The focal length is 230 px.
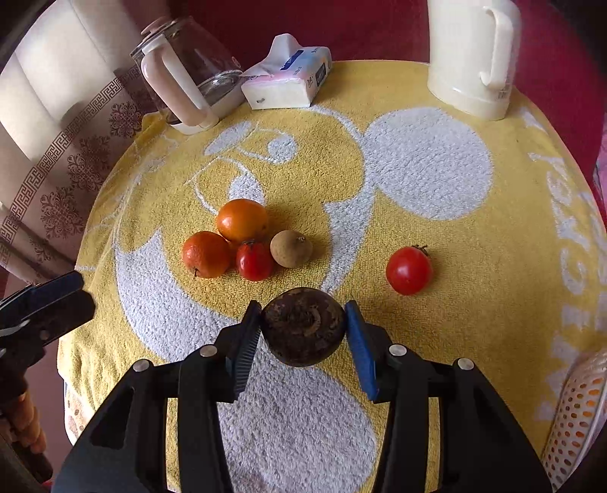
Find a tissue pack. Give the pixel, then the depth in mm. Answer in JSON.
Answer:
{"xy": [285, 83], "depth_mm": 234}

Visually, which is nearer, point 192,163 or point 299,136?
point 299,136

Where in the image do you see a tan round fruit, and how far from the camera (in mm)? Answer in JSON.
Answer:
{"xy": [291, 248], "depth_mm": 157}

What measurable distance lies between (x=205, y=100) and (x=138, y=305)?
12.03 inches

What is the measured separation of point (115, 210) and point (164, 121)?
0.654 ft

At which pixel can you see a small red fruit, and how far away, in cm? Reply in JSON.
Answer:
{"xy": [255, 261], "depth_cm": 16.0}

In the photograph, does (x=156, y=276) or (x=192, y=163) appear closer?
(x=156, y=276)

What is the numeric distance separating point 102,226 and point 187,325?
0.910 ft

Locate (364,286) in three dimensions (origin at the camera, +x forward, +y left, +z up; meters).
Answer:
(0.153, -0.043, -0.025)

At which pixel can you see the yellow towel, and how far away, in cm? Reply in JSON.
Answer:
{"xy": [474, 265], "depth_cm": 13.5}

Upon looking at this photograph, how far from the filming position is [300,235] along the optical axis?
16.1 centimetres

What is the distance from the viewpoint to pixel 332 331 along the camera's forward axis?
106mm

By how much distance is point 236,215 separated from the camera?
16.9 centimetres

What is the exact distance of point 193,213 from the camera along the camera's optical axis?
0.751 ft

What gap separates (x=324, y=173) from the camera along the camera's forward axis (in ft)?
0.657

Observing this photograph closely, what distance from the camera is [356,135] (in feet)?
0.701

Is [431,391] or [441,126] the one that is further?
[441,126]

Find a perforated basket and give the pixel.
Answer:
(576, 413)

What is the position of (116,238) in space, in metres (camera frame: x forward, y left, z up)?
(0.250, 0.256, 0.014)

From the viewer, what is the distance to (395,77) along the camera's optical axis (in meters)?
0.253

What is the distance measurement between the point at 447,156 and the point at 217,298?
0.790ft

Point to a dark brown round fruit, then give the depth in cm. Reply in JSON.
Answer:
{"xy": [303, 327], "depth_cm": 10.6}

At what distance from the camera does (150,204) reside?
0.844ft
